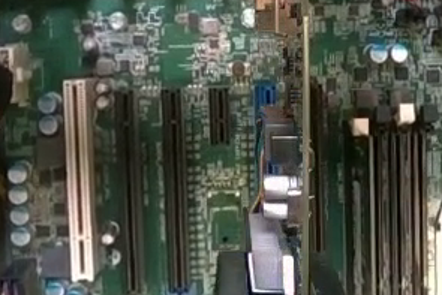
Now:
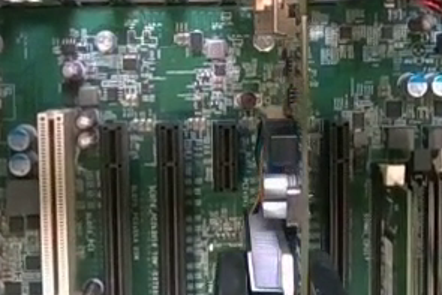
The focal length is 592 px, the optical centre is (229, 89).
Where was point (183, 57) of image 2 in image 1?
[183, 34]
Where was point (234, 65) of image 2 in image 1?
[225, 39]
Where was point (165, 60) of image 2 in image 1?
[168, 36]
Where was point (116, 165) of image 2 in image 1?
[128, 123]
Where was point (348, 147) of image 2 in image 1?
[322, 106]
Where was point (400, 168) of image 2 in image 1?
[365, 120]
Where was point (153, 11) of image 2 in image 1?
out of view
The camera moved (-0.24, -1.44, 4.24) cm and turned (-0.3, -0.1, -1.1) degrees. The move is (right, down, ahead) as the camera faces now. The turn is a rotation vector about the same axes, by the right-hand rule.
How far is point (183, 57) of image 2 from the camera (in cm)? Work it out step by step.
Match in image 1: (183, 34)
Lens distortion: small
With the camera's turn undone = (183, 34) rotated by (0.3, 0.1, 1.1) degrees = (185, 30)
Shift in y = 30 − 57 = -27 px
Pixels from centre = 30 − 89 = -59 px
Depth = (focal length × move down − pixels from centre × move ahead) ÷ shift = (592 × (-1.44) − (-59) × 4.24) ÷ (-27) = (-852.48 − (-250.16)) ÷ (-27) = -602.32 ÷ (-27) = 22.3 cm
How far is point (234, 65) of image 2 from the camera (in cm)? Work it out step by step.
Match in image 1: (225, 39)
Lens distortion: small
With the camera's turn undone = (225, 39) rotated by (0.3, 0.1, 1.1) degrees = (227, 36)
Shift in y = 36 − 65 = -29 px
Pixels from centre = 36 − 89 = -53 px
Depth = (focal length × move down − pixels from centre × move ahead) ÷ shift = (592 × (-1.44) − (-53) × 4.24) ÷ (-29) = (-852.48 − (-224.72)) ÷ (-29) = -627.76 ÷ (-29) = 21.6 cm
